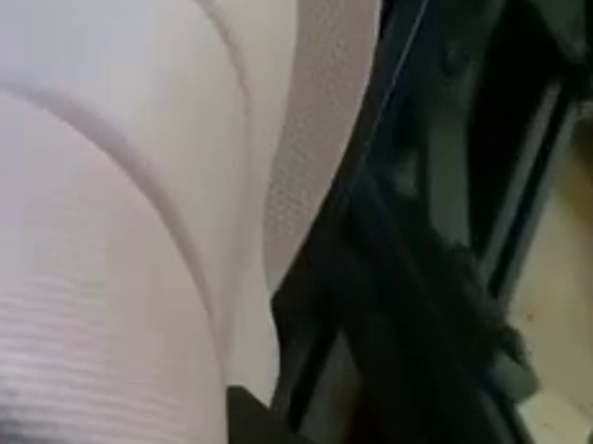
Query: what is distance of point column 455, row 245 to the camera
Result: 182 mm.
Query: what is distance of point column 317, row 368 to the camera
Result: 187 mm.
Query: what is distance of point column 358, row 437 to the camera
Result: 198 mm.
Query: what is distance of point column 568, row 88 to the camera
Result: 251 mm.
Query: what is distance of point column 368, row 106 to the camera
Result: 195 mm.
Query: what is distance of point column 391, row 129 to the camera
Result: 194 mm.
